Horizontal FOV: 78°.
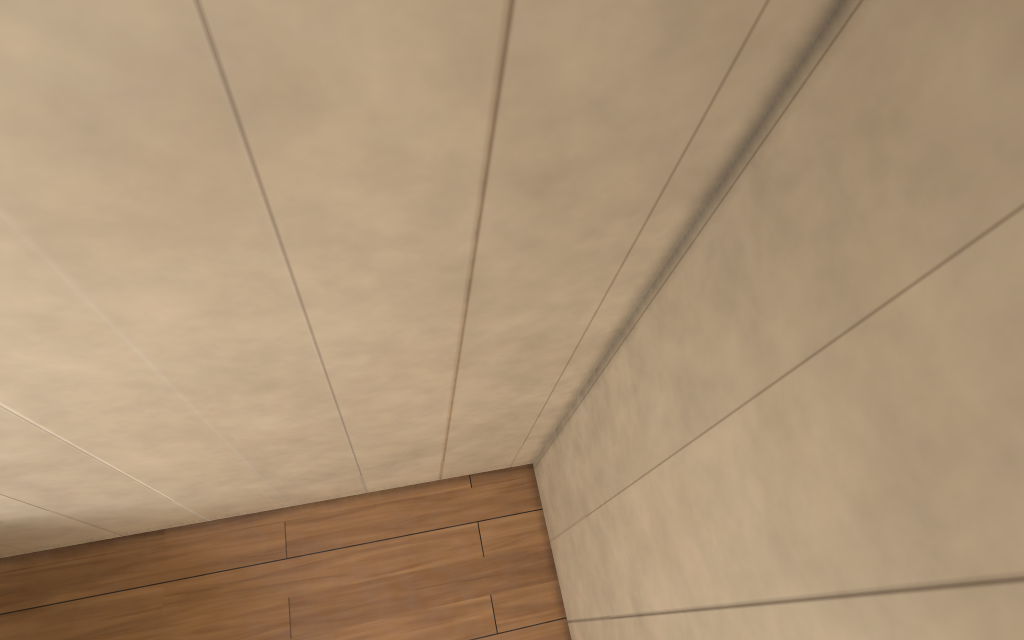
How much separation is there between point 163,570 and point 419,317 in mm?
1696

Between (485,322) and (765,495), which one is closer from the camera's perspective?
(765,495)

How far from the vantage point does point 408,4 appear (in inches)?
23.00

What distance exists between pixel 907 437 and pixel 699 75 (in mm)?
466

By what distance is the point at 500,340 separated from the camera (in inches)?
52.65

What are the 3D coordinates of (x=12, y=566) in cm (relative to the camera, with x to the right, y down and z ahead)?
(-168.5, 83.2, 213.1)

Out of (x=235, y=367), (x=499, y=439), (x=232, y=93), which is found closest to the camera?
(x=232, y=93)

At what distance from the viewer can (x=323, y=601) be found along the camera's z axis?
7.245 feet

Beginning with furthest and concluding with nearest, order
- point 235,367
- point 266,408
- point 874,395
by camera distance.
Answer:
point 266,408 → point 235,367 → point 874,395

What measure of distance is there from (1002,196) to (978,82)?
0.102 meters

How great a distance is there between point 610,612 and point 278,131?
1.581 meters

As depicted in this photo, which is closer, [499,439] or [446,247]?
[446,247]

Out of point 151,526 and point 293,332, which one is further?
point 151,526

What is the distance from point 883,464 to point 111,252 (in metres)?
0.975

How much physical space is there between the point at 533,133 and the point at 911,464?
0.563 m

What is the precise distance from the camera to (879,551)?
2.411 ft

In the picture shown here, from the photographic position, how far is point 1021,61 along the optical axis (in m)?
0.513

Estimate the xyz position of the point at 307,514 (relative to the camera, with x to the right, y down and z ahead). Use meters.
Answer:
(-0.754, 0.717, 2.328)

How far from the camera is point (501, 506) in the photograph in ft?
7.986

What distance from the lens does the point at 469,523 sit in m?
2.390

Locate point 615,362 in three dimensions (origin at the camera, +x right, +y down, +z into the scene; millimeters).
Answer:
(244, 100, 1489)

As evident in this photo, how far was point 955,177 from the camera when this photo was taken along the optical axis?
1.910ft

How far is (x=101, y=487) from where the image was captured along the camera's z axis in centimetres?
167.6
